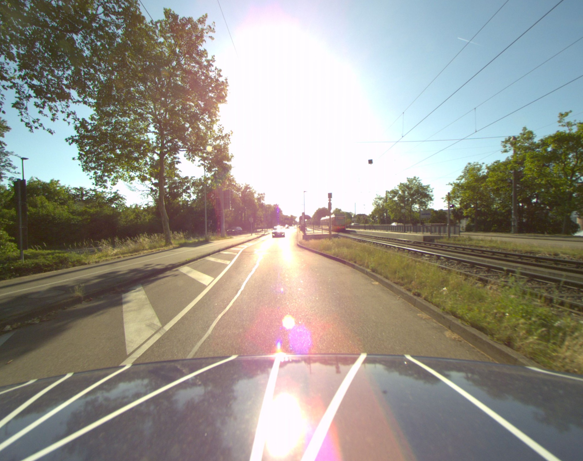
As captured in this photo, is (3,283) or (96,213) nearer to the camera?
(3,283)

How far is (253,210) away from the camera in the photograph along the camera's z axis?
7325 centimetres

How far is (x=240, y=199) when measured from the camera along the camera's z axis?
61.3 m

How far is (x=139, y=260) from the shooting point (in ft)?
39.5

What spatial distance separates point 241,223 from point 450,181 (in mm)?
53709

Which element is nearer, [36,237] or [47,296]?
[47,296]

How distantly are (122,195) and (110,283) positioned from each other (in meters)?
40.2

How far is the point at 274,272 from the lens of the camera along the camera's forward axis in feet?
29.5

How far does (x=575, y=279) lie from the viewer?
638cm

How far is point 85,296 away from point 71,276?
3315 millimetres

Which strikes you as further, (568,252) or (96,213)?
(96,213)

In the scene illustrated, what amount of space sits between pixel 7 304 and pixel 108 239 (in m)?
30.3

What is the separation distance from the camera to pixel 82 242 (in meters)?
26.4

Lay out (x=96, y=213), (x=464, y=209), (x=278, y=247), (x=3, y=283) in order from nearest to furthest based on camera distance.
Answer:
(x=3, y=283)
(x=278, y=247)
(x=96, y=213)
(x=464, y=209)

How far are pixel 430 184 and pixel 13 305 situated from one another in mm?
68261

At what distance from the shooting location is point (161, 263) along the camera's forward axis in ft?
36.9

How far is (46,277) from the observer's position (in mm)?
7881

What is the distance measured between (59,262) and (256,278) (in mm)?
7458

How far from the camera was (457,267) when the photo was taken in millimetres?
8940

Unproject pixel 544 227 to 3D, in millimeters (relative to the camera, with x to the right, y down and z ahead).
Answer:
(38850, -498, 40720)

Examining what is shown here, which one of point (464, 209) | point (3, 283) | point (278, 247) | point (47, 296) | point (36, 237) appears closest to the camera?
point (47, 296)

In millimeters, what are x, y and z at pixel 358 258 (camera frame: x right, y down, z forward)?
(2473, 1061, 9542)

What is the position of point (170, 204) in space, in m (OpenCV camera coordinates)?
(-19.64, -4.10, 39.23)
